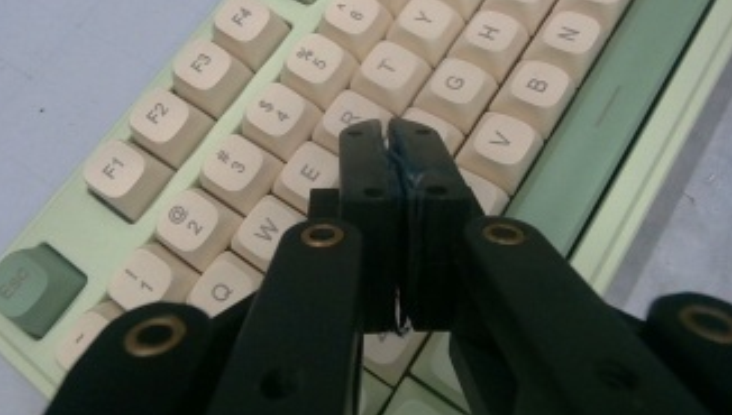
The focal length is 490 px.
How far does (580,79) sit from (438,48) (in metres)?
0.040

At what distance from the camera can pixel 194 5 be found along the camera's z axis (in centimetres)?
20.0

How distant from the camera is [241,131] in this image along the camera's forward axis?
14.2cm

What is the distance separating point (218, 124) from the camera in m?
0.141

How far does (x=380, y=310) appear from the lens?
0.088 m

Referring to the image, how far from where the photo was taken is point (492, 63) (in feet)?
0.440

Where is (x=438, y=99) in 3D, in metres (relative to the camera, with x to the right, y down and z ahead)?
(0.020, -0.029, 0.131)

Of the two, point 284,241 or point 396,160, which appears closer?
point 284,241

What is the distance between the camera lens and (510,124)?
126mm

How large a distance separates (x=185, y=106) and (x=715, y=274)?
153mm

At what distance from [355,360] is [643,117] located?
110 mm

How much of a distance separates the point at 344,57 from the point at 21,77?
0.155 m

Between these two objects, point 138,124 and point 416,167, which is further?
point 138,124

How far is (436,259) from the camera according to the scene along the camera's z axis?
0.086m

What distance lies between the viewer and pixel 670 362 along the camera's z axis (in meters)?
0.061

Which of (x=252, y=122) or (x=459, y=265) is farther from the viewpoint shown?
(x=252, y=122)

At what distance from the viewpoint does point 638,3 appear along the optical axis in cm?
13.6

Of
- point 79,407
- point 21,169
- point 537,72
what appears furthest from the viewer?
point 21,169

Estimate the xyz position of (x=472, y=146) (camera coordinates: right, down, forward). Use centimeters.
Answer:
(2.7, -1.6, 12.6)

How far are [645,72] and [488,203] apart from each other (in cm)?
5.5

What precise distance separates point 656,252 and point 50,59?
0.781 ft

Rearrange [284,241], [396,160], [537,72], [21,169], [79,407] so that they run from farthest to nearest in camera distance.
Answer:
[21,169], [537,72], [396,160], [284,241], [79,407]

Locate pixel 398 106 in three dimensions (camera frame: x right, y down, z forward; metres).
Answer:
(0.009, -0.028, 0.135)
